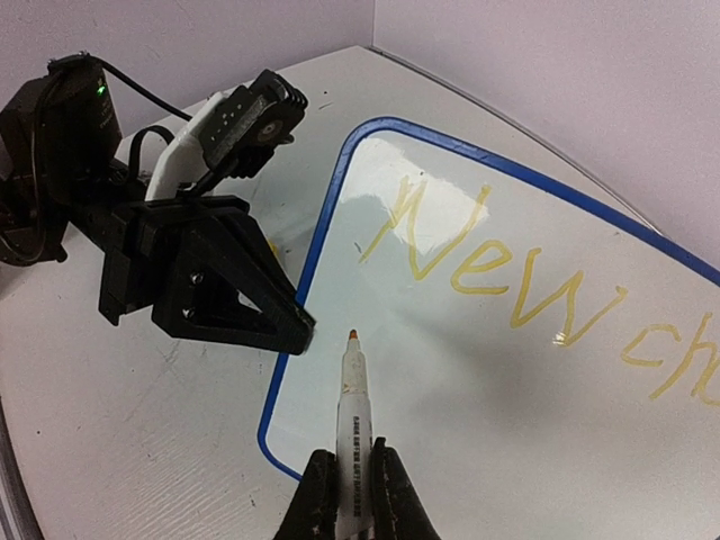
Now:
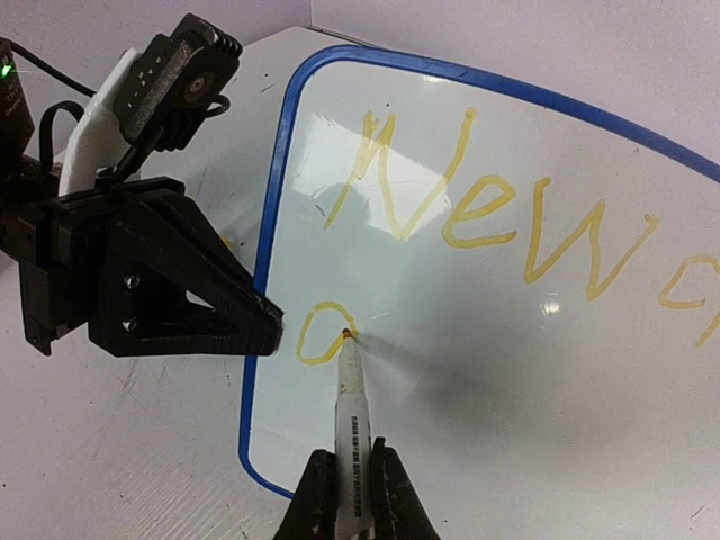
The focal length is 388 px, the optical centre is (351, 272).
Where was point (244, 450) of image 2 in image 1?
[263, 432]
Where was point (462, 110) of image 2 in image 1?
[480, 186]
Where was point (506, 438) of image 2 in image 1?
[483, 449]
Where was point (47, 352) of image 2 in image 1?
[115, 323]
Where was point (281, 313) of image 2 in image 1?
[314, 322]
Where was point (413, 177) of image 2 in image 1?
[433, 233]
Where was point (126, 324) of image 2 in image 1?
[185, 312]
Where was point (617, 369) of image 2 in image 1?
[580, 408]
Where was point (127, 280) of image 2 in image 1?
[193, 277]
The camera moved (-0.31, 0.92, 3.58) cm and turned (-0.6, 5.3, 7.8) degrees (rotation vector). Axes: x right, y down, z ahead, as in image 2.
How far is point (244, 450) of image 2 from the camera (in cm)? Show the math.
Match in image 1: (263, 432)
Lens distortion: too large to triangulate
Depth by eye ~ 18.3 cm
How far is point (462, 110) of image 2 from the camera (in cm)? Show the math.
Match in image 1: (480, 186)
Lens distortion: too large to triangulate
Depth by eye ~ 10.6 cm
